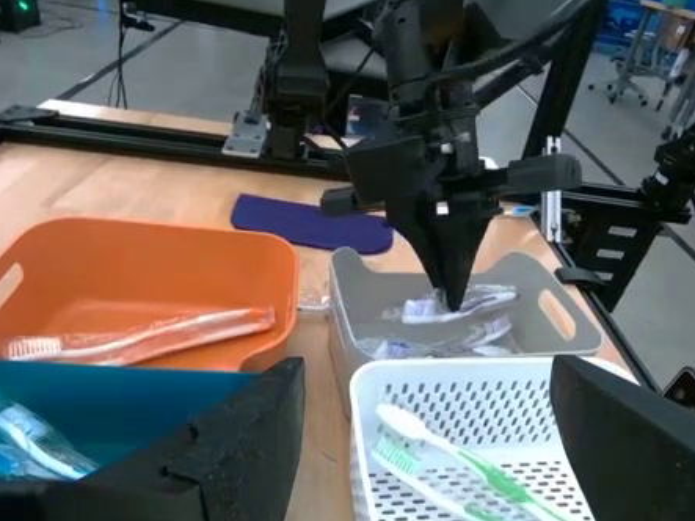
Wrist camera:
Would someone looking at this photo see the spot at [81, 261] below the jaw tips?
No.
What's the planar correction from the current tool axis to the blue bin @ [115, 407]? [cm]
Left: 17.1 cm, down: 11.9 cm.
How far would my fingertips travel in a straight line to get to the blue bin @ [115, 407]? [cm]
26.6 cm.
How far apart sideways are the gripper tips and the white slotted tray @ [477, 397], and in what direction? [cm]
Right: 5.2 cm.
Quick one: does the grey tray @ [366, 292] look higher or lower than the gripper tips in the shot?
Higher.
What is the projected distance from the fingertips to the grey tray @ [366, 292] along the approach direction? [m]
0.322 m.
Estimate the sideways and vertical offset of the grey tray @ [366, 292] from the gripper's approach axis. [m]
Left: 0.023 m, down: 0.104 m.
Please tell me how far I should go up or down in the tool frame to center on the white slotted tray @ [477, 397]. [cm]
Down: 12.3 cm.
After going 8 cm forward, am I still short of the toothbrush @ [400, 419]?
Yes.
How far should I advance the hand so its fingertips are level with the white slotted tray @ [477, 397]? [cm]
18.4 cm.
